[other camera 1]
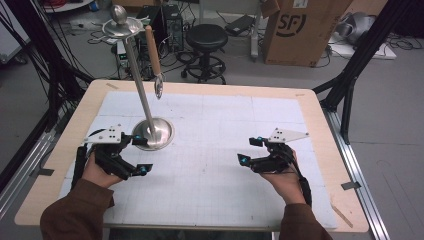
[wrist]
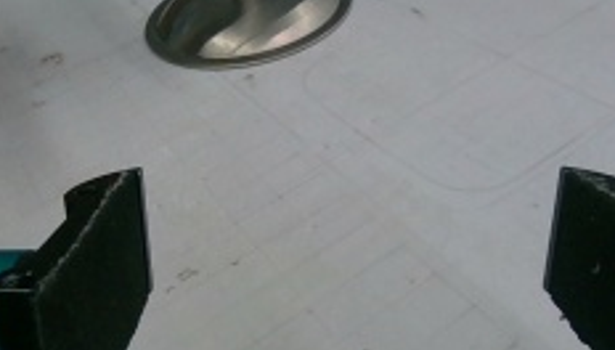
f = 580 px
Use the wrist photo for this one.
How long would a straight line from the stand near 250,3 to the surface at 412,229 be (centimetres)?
About 22.4 cm.

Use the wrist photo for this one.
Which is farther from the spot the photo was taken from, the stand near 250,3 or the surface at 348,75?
The stand near 250,3.

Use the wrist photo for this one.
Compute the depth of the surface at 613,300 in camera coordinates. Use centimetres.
About 8.7 cm.

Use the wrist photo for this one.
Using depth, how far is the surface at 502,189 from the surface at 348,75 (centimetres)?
About 11.9 cm.

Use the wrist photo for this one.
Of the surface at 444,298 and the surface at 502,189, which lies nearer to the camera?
The surface at 444,298.

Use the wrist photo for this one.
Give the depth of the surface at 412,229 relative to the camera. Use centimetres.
About 24.6 cm.

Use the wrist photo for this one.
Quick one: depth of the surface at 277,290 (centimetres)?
About 23.2 cm.

